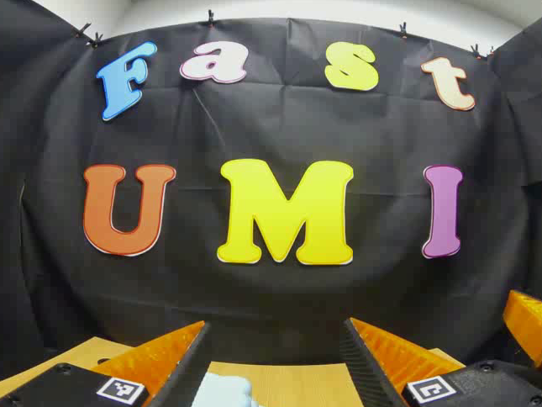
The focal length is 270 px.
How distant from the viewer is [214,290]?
654 millimetres

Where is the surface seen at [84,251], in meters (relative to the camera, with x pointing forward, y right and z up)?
(0.665, -0.579, -0.164)

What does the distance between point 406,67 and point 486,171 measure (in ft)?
1.54

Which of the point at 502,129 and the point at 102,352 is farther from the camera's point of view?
the point at 502,129

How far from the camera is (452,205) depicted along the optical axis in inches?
25.24

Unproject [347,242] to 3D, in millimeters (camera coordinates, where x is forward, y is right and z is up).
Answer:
(653, 194, -113)

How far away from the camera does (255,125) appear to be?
27.48 inches

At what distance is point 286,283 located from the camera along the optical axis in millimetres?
648

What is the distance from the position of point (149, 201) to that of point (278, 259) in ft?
1.28

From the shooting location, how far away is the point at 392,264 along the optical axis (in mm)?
641

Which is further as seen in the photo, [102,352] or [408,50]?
[408,50]

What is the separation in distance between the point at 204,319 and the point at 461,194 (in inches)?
33.18

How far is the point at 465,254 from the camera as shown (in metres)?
0.63

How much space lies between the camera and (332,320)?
0.64 metres

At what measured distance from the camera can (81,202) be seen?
0.69 metres

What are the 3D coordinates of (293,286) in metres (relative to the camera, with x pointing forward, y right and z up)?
(0.647, 0.056, -0.239)

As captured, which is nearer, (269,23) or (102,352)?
(102,352)

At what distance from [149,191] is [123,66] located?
560mm

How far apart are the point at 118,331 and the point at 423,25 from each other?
1.65 meters

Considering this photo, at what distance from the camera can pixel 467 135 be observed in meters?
0.66

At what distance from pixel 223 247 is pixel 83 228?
18.15 inches
